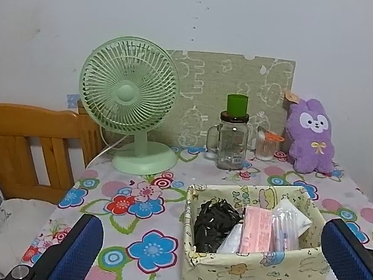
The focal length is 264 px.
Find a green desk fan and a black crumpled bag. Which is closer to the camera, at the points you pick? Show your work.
Green desk fan: at (133, 108), depth ≈ 52.2 cm
Black crumpled bag: at (214, 223), depth ≈ 35.1 cm
Compare the depths: 35.1 < 52.2
Closer to the camera: black crumpled bag
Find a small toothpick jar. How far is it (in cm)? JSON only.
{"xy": [265, 146], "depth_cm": 72.3}
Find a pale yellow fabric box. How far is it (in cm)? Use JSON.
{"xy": [250, 279], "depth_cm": 29.0}
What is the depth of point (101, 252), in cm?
37.3
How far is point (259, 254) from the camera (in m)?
0.28
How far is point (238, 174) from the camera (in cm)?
66.1
